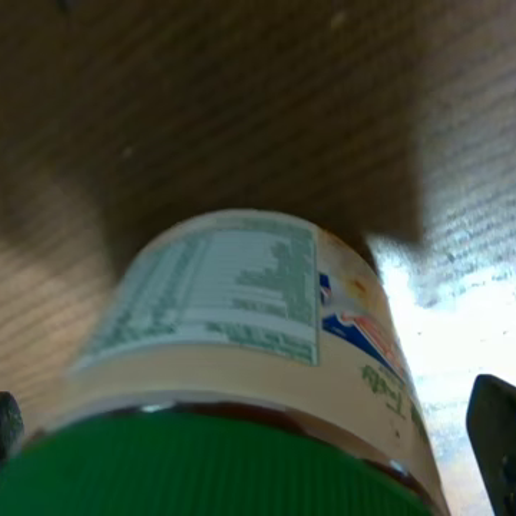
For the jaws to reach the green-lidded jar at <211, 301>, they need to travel 0.1 inches to the left, 1.4 inches up and 0.4 inches back.
